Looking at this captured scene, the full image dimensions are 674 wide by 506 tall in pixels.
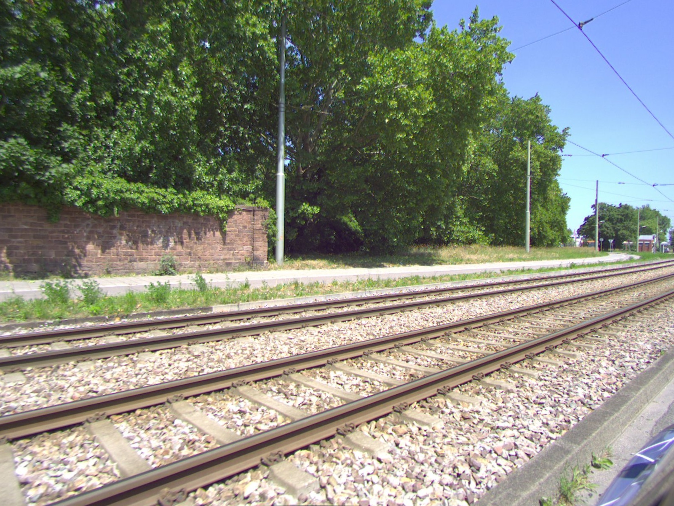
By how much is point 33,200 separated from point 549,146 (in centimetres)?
4206

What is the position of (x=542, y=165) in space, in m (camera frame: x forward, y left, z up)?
(42.26, -20.12, 8.32)

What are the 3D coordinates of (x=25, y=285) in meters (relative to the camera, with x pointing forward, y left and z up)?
(9.86, 7.65, -0.77)

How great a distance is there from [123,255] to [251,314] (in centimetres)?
694

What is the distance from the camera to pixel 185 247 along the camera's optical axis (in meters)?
13.8

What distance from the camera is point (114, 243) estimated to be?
12376 mm

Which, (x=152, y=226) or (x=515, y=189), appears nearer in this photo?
(x=152, y=226)

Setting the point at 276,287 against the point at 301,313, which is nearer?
the point at 301,313

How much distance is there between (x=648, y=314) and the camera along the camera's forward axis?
8692 mm

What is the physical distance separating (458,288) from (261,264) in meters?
7.07

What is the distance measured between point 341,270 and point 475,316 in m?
8.64

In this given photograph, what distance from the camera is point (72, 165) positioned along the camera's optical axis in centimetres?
1183

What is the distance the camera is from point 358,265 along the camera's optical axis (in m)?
19.3

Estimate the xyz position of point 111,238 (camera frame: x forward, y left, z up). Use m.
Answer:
(12.30, 6.82, 0.44)

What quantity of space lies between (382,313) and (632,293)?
32.0ft

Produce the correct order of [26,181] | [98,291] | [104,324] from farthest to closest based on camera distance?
[26,181]
[98,291]
[104,324]

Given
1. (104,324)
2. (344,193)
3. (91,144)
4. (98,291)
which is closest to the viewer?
(104,324)

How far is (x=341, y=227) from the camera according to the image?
41.3m

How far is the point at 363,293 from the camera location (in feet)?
37.9

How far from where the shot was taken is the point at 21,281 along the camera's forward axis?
34.5 feet

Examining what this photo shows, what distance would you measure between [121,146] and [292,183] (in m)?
10.2

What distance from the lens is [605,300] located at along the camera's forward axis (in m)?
11.5

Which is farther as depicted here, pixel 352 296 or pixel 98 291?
pixel 352 296
